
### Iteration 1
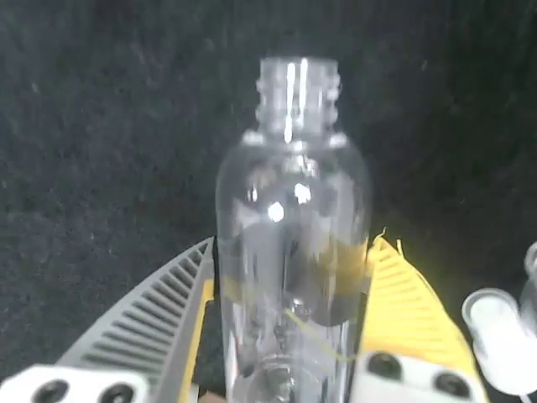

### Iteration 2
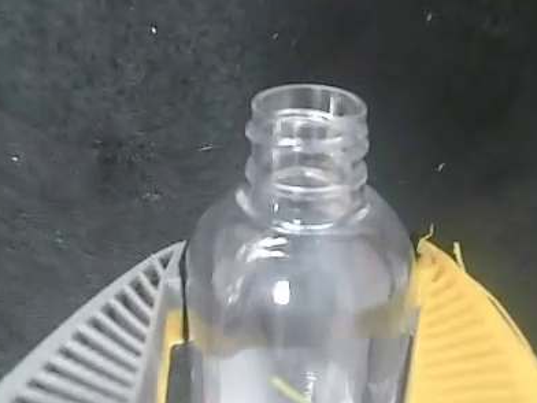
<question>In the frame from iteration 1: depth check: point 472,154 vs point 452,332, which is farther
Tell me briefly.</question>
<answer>Point 472,154 is farther.</answer>
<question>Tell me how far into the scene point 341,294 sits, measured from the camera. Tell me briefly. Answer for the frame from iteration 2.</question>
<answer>11.0 cm.</answer>
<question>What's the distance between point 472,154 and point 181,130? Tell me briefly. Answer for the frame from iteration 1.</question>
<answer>Best guess: 9.2 cm.</answer>
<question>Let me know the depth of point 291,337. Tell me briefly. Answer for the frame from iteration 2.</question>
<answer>Close to 11.0 cm.</answer>
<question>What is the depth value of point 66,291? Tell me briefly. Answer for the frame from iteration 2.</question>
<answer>Around 17.2 cm.</answer>
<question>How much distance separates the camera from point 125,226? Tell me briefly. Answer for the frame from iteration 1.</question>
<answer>I'd say 13.1 cm.</answer>
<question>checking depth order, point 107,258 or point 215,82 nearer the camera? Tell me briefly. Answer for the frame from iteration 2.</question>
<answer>That would be point 215,82.</answer>
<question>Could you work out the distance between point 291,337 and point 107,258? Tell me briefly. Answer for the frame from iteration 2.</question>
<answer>Estimated: 7.5 cm.</answer>
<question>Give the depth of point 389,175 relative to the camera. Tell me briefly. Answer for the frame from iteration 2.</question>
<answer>I'd say 15.7 cm.</answer>
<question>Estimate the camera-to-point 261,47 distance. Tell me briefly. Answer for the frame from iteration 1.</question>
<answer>Depth: 10.7 cm.</answer>
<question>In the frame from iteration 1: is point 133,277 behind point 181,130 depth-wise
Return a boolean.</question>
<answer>true</answer>
